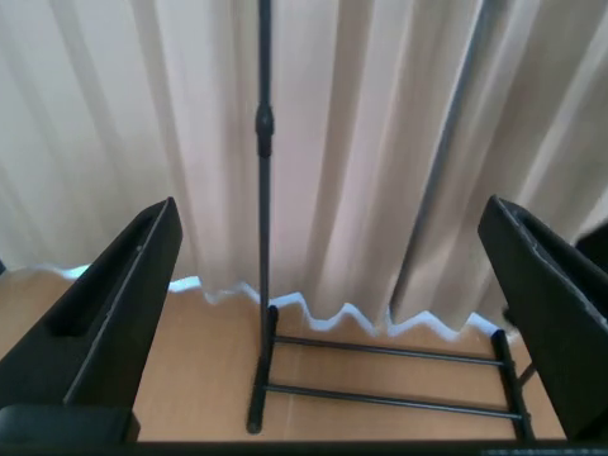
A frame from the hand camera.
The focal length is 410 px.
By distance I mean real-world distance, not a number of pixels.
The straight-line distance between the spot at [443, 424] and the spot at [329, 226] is 0.666 m.
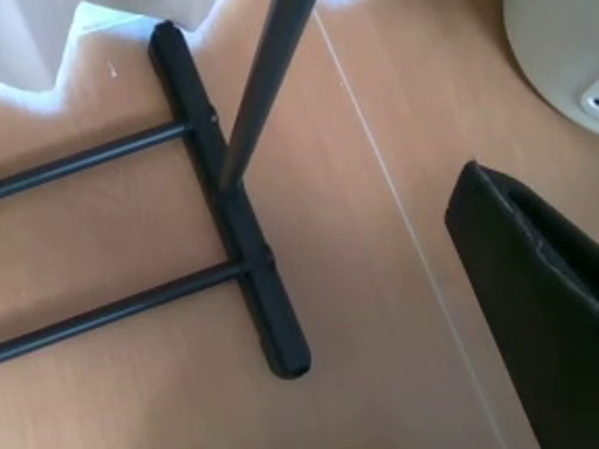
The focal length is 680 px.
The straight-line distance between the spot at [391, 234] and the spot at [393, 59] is 0.214 m.
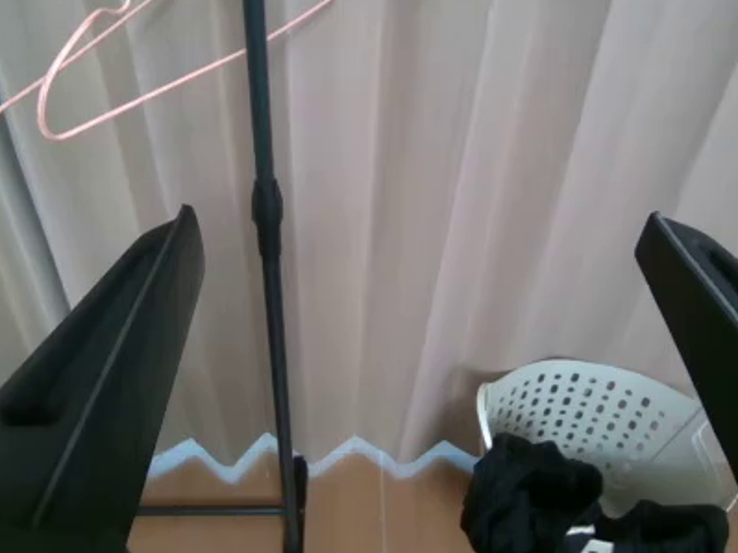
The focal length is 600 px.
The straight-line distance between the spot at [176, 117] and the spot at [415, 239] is 0.402 m.
